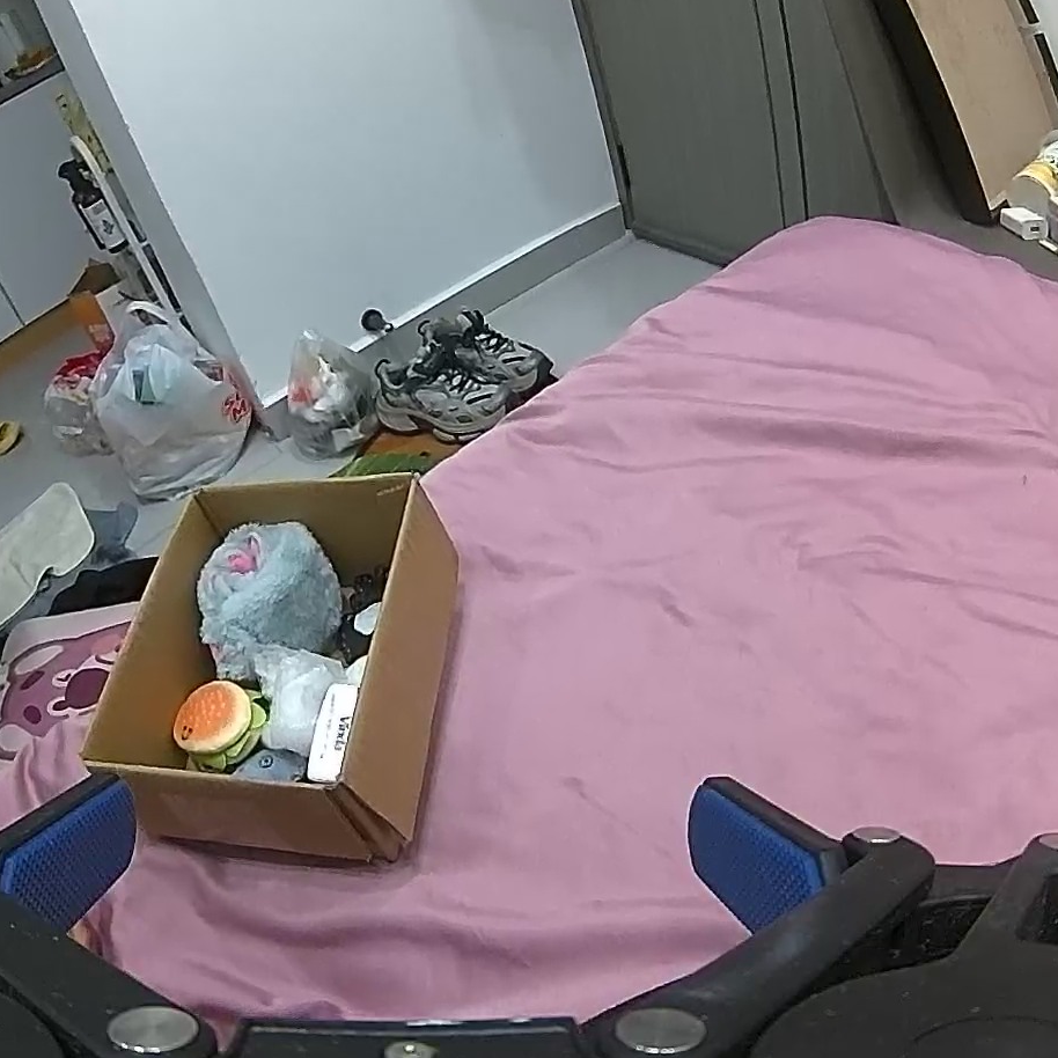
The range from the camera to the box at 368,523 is 512 mm.
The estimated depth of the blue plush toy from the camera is 488 mm.
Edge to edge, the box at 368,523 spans 175 mm.
